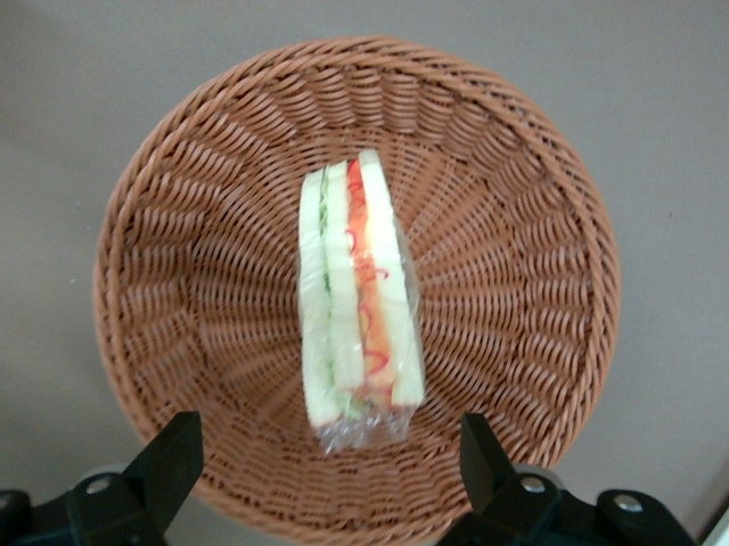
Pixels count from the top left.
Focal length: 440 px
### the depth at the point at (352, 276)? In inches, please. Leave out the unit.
7.9

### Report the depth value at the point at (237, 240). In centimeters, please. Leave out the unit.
28.2

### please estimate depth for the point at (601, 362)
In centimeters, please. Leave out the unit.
24.7

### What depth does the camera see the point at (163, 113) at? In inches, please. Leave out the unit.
11.2

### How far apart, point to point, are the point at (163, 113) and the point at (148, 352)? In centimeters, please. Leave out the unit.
15.2

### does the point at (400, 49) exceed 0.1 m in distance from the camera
Yes

